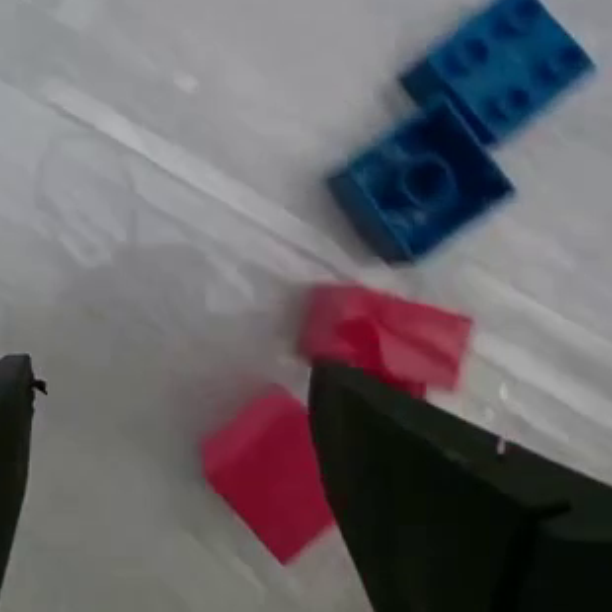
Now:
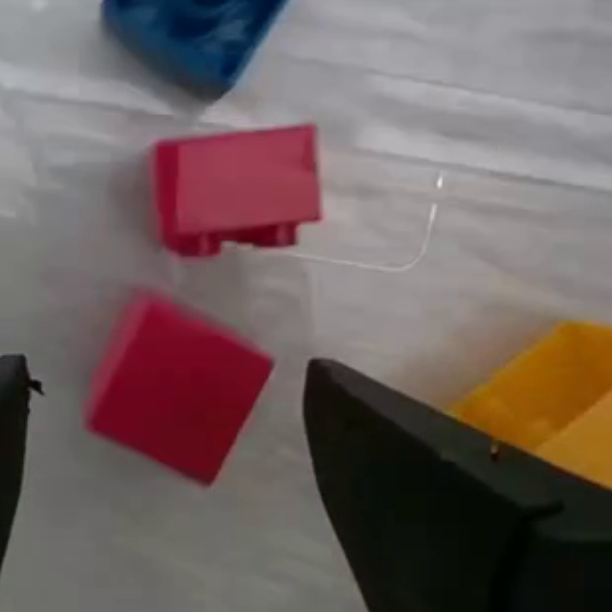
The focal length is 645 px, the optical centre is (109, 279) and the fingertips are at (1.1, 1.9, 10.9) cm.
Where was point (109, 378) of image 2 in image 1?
[237, 446]
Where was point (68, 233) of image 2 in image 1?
[227, 322]
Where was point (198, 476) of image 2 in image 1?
[278, 554]
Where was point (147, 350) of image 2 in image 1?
[274, 438]
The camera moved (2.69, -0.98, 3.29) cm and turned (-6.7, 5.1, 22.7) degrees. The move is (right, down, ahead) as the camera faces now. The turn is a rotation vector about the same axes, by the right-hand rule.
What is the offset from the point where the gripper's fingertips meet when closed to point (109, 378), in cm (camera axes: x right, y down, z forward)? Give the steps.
In image 1: (237, 446)
Lens distortion: small
Corrected for the turn = (237, 446) rotated by (6.7, -5.1, -22.7) degrees = (216, 319)
Disparity in x = 216 − 109 = 107 px
Pixels from centre = 216 − 109 = 107 px
Depth = (focal length × move right − pixels from centre × move ahead) / disparity = (645 × 2.69 − 107 × 3.29) / 107 = (1735.05 − 352.03) / 107 = 1383.02 / 107 = 12.9 cm
Right of the camera = (x − centre x) × depth / focal length = (109 − 109) × 12.9 / 645 = 0.0 cm
Down from the camera = (y − centre y) × depth / focal length = (378 − 279) × 12.9 / 645 = 2.0 cm
Offset = (right, down, depth) − fingertips = (0.0, 2.0, 12.9) − (1.1, 1.9, 10.9) = (-1.1, 0.1, 2.0) cm
Between the fingers? no
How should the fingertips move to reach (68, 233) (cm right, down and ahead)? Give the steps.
In image 1: (227, 322)
Lens distortion: small
Corrected for the turn = (227, 322) rotated by (6.7, -5.1, -22.7) degrees = (163, 211)
Disparity in x = 163 − 68 = 95 px
Pixels from centre = 163 − 109 = 54 px
Depth = (focal length × move right − pixels from centre × move ahead) / disparity = (645 × 2.69 − 54 × 3.29) / 95 = (1735.05 − 177.66) / 95 = 1557.39 / 95 = 16.4 cm
Right of the camera = (x − centre x) × depth / focal length = (68 − 109) × 16.4 / 645 = -1.0 cm
Down from the camera = (y − centre y) × depth / focal length = (233 − 279) × 16.4 / 645 = -1.2 cm
Offset = (right, down, depth) − fingertips = (-1.0, -1.2, 16.4) − (1.1, 1.9, 10.9) = (-2.1, -3.1, 5.5) cm
Between the fingers? no
